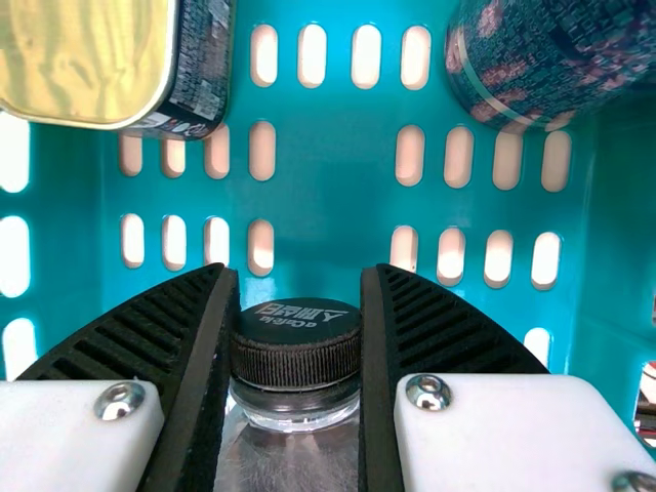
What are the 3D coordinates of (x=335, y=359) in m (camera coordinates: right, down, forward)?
(0.002, 0.031, 0.103)

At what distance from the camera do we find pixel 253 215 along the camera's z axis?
6.11 inches

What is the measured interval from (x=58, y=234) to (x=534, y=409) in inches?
6.13

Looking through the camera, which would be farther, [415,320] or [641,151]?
[641,151]

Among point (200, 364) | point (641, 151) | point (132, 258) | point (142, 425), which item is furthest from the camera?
point (132, 258)

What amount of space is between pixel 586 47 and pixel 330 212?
9.6 centimetres

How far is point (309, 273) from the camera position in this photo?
157mm

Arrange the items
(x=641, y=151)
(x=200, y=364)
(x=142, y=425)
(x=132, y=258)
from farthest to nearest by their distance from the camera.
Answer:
(x=132, y=258), (x=641, y=151), (x=200, y=364), (x=142, y=425)

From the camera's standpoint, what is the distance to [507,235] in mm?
150

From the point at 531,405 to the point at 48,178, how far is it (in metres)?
0.157

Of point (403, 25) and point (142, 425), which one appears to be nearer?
point (142, 425)

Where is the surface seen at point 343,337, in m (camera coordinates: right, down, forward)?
(0.004, 0.026, 0.105)

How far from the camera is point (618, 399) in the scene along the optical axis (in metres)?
0.132

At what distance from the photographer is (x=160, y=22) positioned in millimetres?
101

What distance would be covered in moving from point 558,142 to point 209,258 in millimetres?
139

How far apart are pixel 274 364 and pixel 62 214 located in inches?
3.98

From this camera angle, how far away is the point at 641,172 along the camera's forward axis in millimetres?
125

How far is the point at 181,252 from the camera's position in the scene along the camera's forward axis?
15.9 cm

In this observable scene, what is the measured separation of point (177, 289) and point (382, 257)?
77 mm

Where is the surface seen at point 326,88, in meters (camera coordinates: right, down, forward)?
(-0.001, -0.056, 0.148)

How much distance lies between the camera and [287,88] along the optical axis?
0.148 m

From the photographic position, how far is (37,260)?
0.136 metres
